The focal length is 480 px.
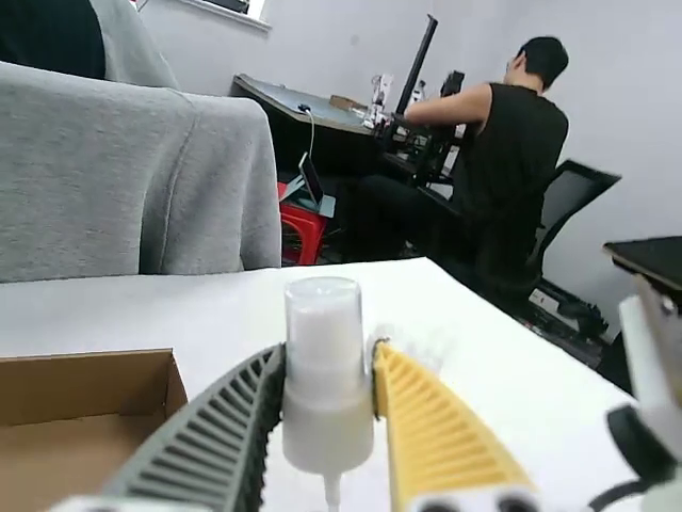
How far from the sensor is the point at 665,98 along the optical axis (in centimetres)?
226.2

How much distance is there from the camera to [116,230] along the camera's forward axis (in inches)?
18.64

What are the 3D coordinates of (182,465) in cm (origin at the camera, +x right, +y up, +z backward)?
(-2.6, -3.4, -8.0)

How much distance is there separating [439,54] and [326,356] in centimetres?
330.0

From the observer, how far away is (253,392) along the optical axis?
0.337ft

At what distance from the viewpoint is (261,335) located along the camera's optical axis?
47.3 cm

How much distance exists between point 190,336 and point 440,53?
306.2 centimetres

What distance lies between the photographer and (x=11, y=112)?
375 millimetres

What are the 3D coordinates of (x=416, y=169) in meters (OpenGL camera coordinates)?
(0.315, 0.381, -2.045)

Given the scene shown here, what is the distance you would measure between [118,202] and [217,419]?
0.422m

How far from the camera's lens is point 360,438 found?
12.0 cm

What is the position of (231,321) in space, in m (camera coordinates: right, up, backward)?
(-0.111, -0.063, -0.482)

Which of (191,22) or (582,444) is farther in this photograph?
(191,22)

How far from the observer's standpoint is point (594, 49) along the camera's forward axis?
8.272ft

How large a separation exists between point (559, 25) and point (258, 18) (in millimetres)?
1642

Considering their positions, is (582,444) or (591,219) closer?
(582,444)

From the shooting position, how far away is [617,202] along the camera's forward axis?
2464 millimetres

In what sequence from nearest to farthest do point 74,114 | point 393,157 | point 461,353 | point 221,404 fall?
point 221,404 < point 74,114 < point 461,353 < point 393,157

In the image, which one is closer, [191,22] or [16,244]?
[16,244]

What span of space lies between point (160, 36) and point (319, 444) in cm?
251.6

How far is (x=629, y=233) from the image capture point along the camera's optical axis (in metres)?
2.420

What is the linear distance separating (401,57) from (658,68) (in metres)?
1.372

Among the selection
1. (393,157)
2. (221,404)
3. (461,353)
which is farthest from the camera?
(393,157)
